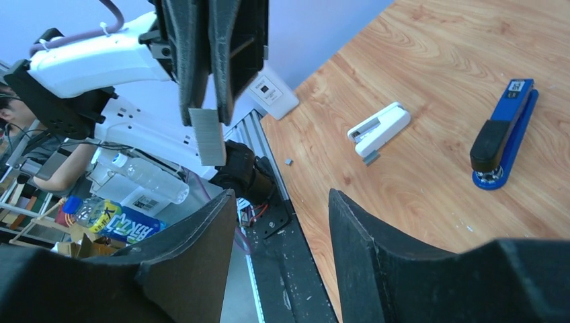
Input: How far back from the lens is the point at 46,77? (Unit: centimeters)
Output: 34.4 cm.
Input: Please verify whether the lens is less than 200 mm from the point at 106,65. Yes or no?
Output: No.
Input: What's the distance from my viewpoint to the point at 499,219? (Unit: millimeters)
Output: 340 mm.
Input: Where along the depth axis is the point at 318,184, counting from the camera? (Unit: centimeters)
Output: 54.7 cm.
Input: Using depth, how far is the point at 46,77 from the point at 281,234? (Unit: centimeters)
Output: 41.9 cm.
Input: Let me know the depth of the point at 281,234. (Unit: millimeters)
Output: 538 mm.
